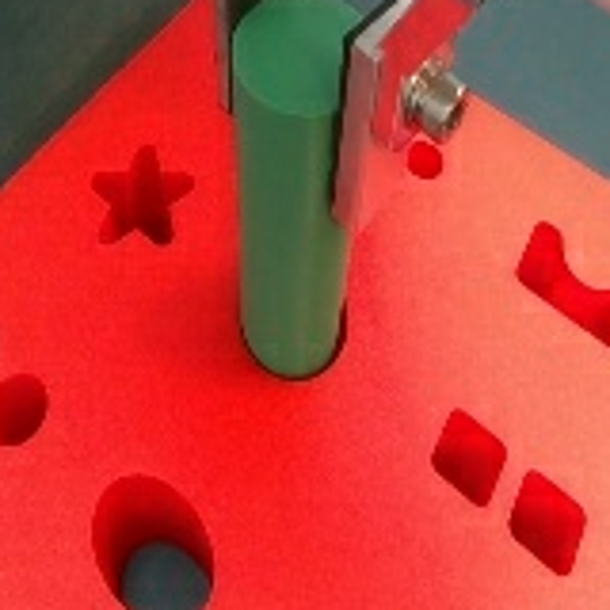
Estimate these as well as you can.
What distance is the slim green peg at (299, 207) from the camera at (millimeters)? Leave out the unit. 138
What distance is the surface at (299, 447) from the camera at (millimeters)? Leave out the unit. 180
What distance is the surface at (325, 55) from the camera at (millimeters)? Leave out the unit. 130
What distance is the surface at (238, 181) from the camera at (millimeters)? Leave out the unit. 146
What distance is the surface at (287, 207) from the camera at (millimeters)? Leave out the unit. 138
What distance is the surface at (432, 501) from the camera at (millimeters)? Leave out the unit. 177
